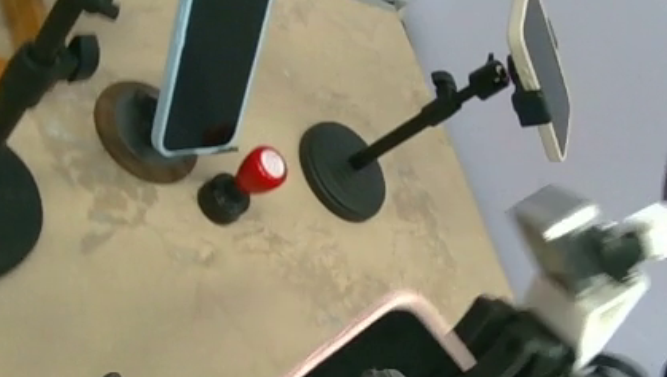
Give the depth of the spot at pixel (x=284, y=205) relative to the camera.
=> 63.9 centimetres.
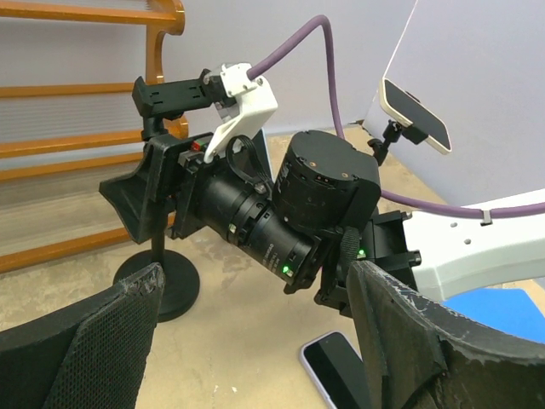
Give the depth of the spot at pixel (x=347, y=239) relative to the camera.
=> 26.4 centimetres.
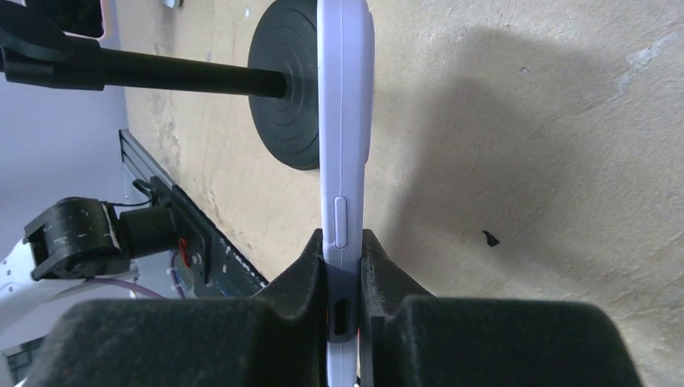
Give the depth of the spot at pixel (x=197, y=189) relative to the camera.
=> 42.4 centimetres.
